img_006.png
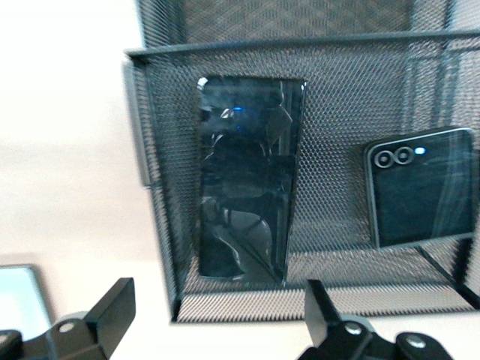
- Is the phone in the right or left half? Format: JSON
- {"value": "right"}
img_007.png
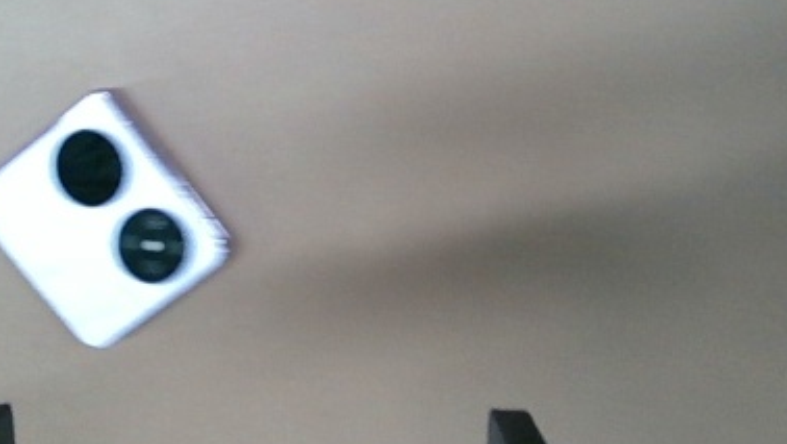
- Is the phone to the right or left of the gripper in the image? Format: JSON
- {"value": "left"}
